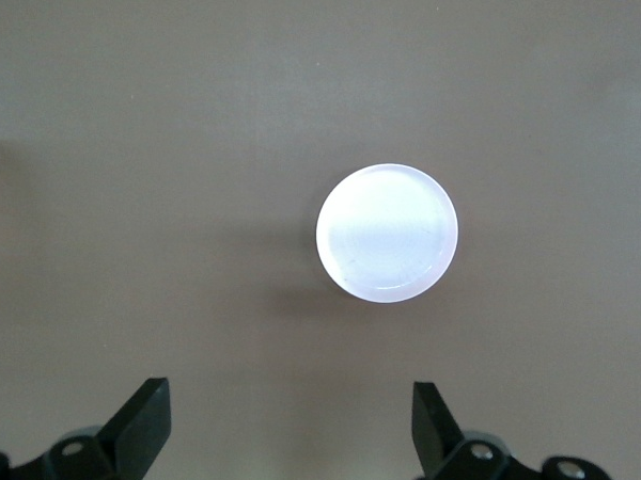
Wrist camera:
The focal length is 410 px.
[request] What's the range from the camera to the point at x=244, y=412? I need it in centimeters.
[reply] 61.3 centimeters.
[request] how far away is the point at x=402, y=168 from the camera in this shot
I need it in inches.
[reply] 20.8 inches.
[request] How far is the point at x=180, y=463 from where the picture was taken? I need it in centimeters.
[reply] 63.0 centimeters.
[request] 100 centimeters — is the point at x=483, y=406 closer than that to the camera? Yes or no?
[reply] Yes.
